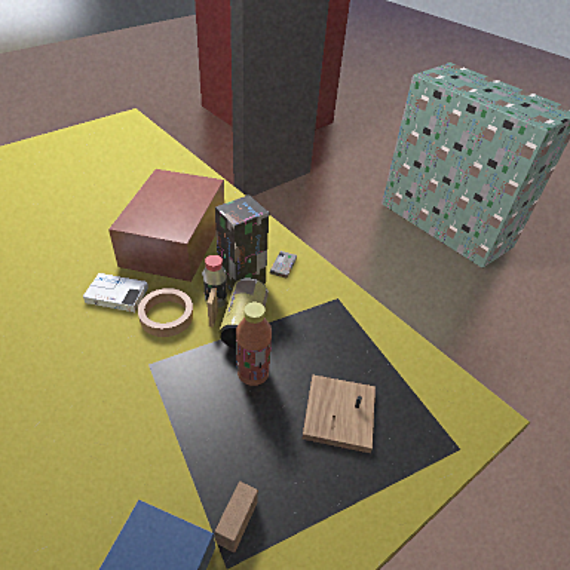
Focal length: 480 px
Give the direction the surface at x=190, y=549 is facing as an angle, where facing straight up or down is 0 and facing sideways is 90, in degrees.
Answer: 0°
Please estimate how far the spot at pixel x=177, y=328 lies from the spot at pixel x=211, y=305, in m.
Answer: 0.079 m
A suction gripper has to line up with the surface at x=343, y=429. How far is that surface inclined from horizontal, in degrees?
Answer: 1°
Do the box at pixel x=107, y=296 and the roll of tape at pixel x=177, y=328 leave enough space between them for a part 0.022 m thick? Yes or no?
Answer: No
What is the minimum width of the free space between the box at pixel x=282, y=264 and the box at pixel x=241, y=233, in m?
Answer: 0.022 m
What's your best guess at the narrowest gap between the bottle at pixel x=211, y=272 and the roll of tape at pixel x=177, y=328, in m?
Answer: 0.029 m
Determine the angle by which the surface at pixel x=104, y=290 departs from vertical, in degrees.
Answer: 90°
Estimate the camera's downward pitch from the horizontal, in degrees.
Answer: 45°
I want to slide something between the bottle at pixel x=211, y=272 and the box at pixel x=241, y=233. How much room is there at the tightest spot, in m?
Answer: 0.014 m
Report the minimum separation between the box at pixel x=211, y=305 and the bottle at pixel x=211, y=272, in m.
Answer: 0.008 m
